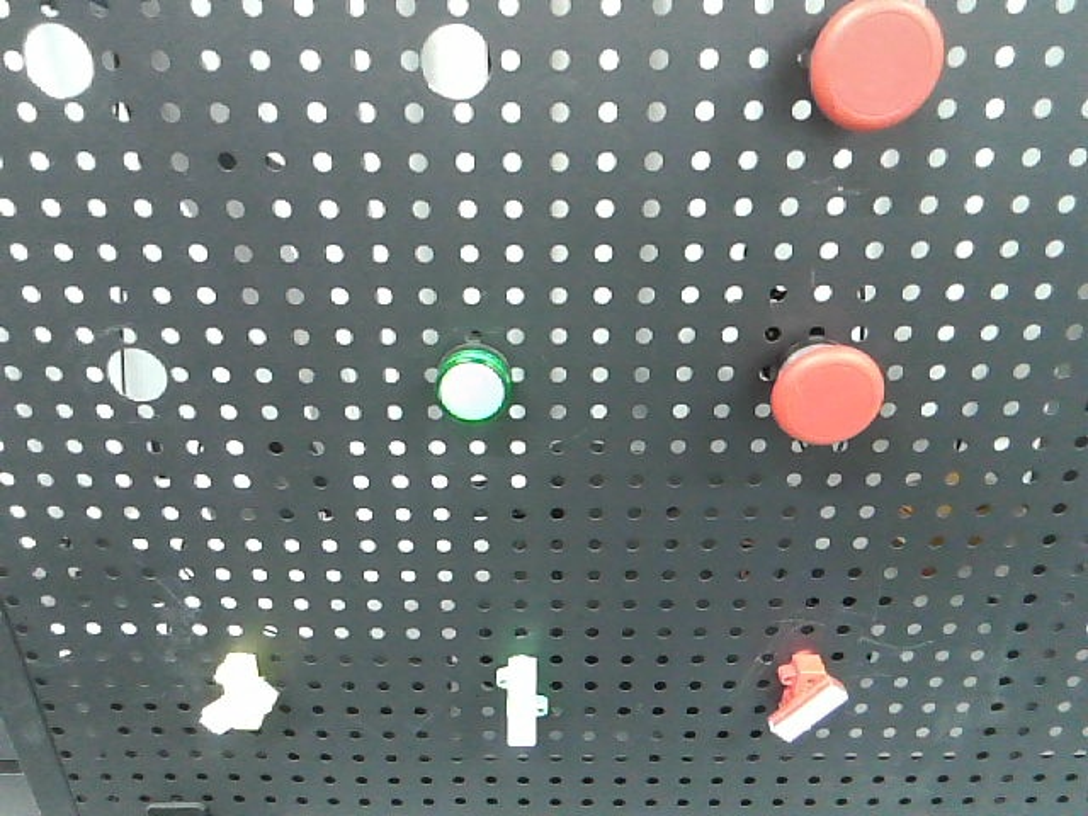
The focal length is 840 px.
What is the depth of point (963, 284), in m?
0.30
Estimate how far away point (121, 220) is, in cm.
29.1
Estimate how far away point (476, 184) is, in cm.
28.3
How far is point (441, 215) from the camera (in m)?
0.29
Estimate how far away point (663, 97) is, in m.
0.27
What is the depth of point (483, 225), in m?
0.29
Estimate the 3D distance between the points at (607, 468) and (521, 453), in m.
0.04
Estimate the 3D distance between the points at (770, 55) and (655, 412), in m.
0.13
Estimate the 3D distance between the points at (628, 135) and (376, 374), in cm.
12.5
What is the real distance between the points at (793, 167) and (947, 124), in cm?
5.1
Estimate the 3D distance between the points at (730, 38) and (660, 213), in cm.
5.8
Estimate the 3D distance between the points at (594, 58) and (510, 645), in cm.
24.3
